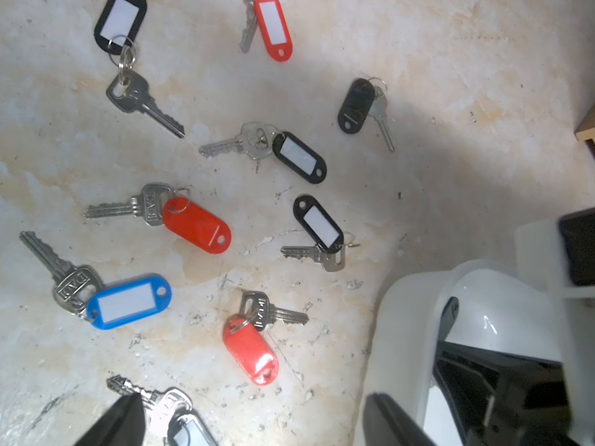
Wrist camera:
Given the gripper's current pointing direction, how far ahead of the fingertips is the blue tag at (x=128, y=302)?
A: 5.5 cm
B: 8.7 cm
B: 8.7 cm
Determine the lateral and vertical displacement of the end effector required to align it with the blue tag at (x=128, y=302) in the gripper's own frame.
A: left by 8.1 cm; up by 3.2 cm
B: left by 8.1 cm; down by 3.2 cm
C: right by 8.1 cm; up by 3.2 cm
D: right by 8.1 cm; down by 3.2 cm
B: left by 8.1 cm; down by 3.2 cm
